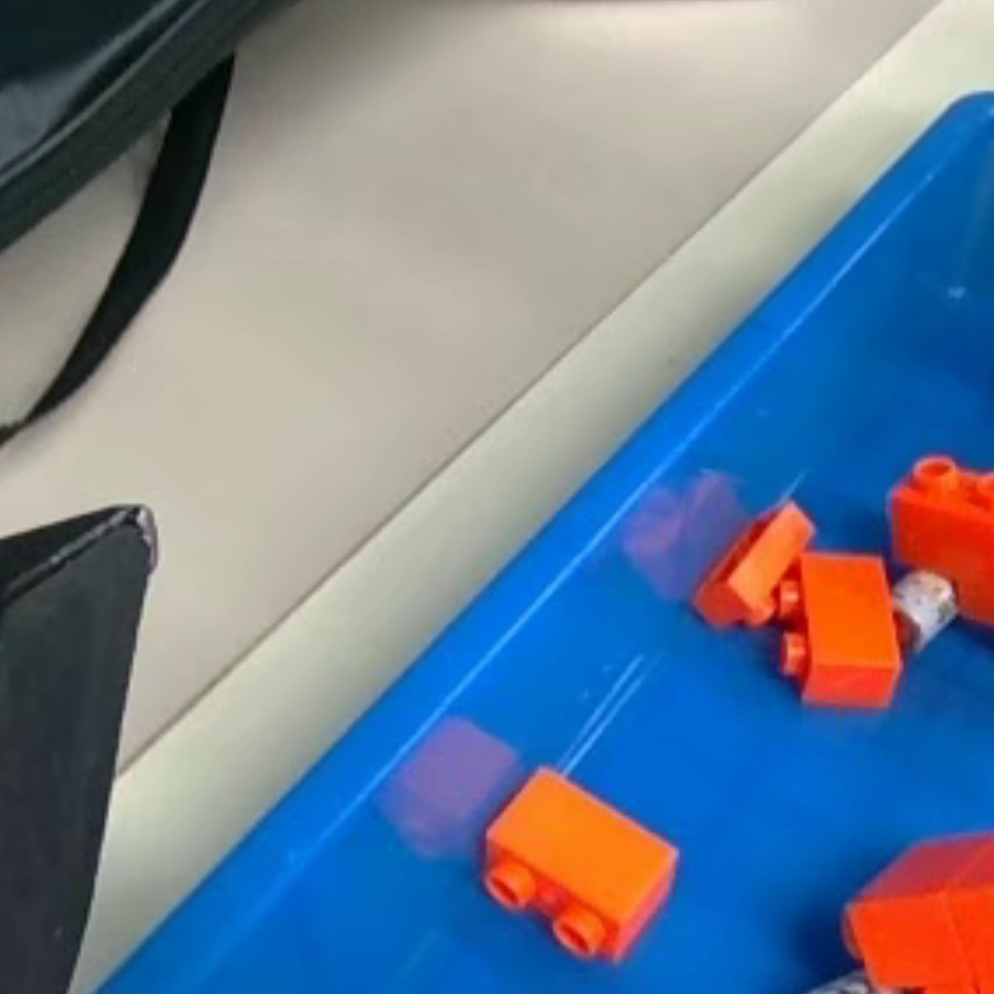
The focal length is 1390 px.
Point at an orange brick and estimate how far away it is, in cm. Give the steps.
Position in the image: (565, 859)
Edge pixels: (497, 816), (649, 917)
Size in the image = √((649 - 497)² + (917 - 816)²) = 182 px
True size ≈ 3.1 cm
Depth = focal length × true size / size in the image = 1390 × 3.1 / 182 = 23.7 cm
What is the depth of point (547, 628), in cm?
23.3
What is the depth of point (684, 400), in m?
0.262
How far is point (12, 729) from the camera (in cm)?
7.3
